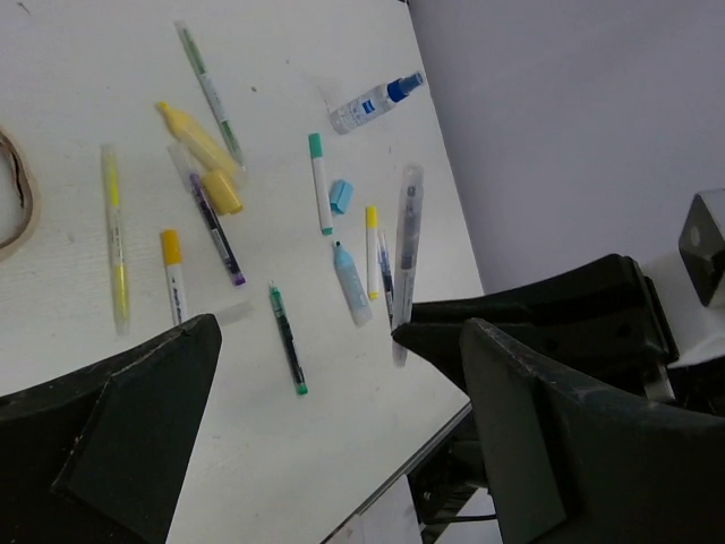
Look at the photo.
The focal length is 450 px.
From the viewpoint of this photo, the spot at pixel (300, 135) is 525 millimetres away.
When the spot at pixel (421, 113) and the spot at pixel (571, 425) are compared by camera distance, the farther is the spot at pixel (421, 113).
From the viewpoint of this photo, the spot at pixel (207, 152) is 416 millimetres away.
